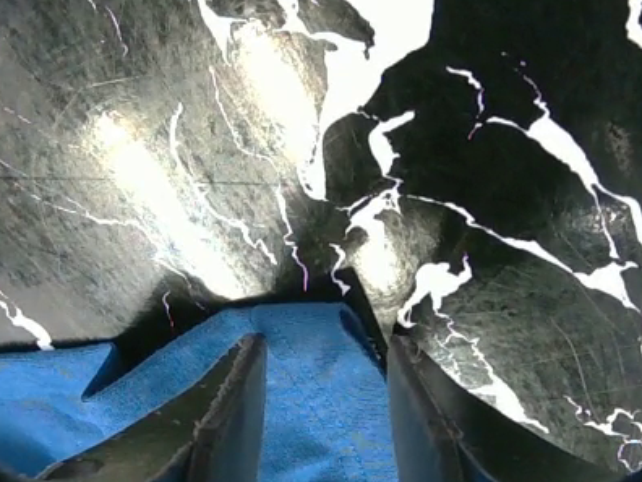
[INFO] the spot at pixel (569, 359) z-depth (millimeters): 140
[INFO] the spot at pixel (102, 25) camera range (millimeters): 121
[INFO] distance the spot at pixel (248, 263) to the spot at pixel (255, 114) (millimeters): 37
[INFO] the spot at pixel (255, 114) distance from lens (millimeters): 124
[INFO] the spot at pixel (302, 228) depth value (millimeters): 137
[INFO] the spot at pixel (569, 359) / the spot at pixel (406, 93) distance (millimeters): 71
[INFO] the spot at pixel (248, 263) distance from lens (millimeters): 146
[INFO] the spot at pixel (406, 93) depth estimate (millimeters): 115
